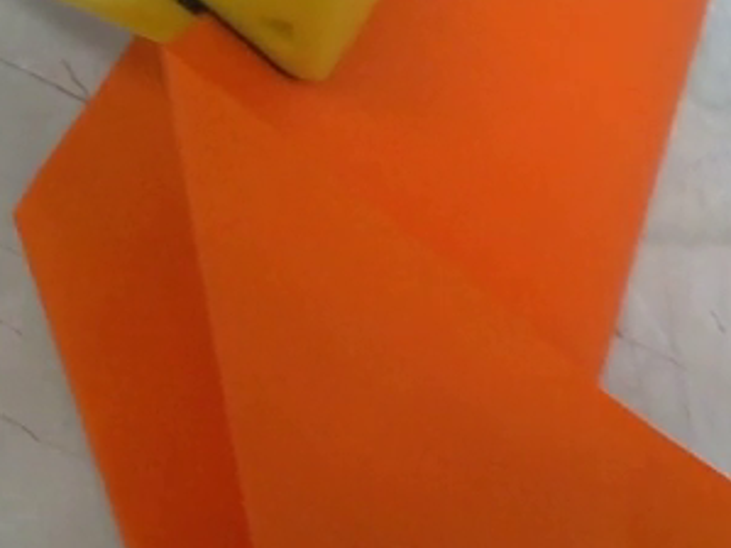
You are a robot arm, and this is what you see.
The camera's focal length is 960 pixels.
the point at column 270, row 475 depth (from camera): 3.9 in
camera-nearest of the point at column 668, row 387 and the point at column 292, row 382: The point at column 292, row 382
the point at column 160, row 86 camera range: 4.9 in
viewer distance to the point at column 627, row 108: 6.0 in
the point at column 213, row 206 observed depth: 4.2 in
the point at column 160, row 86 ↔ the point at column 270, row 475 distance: 2.1 in
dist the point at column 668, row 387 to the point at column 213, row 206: 3.8 in
